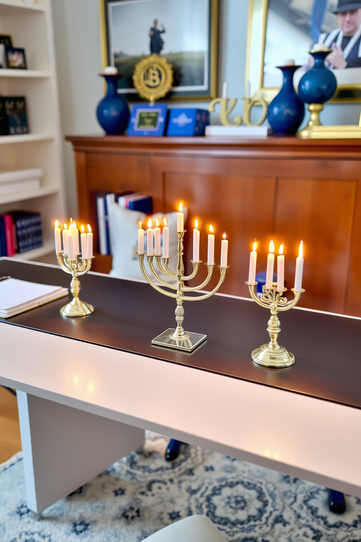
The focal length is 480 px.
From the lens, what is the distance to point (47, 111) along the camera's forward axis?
321cm

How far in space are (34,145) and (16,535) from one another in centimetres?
259

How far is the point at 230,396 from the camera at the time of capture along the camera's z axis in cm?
106

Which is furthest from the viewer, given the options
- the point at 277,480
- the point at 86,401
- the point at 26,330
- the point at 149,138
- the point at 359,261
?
the point at 149,138

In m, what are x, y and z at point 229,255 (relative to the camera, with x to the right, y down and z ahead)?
(0.27, -0.09, 2.59)

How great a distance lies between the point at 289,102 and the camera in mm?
2367

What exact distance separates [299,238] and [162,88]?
1.33m

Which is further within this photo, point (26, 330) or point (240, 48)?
point (240, 48)

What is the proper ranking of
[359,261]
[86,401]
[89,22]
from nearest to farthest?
1. [86,401]
2. [359,261]
3. [89,22]

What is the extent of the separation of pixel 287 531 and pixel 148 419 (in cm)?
84

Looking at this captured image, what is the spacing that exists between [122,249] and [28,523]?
1408 mm

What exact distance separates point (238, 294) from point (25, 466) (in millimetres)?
1427

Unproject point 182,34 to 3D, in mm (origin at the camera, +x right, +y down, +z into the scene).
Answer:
(14, -1398, 2826)

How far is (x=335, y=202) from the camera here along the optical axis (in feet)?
7.32

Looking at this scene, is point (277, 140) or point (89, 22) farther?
point (89, 22)

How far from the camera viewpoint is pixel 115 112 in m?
2.85

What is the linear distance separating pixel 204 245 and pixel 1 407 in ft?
4.26

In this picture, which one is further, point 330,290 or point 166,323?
point 330,290

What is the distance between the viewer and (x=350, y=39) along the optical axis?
2.38 metres

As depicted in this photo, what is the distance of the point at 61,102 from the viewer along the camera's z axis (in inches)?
137

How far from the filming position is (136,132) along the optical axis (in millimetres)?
2799

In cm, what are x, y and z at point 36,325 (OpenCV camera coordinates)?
(-43, 17, 144)

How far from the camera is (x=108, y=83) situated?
2.87m
